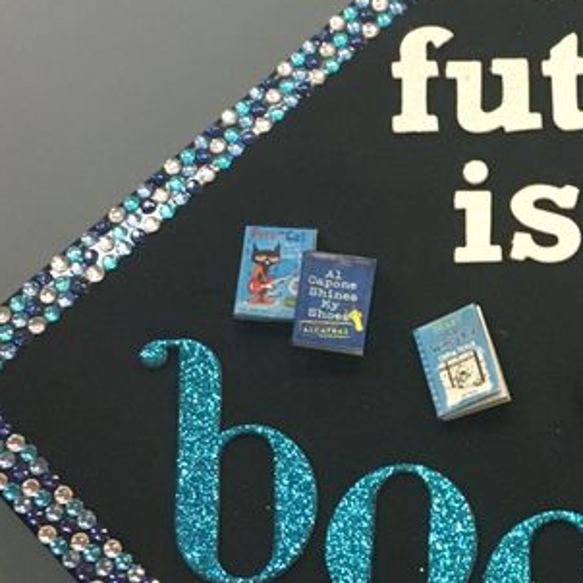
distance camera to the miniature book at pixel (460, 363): 606 mm
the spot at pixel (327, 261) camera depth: 613 mm
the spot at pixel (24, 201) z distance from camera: 695 mm
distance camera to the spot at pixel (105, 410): 617 mm
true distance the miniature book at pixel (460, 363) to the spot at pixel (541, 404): 23 mm
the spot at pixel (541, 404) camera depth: 607 mm
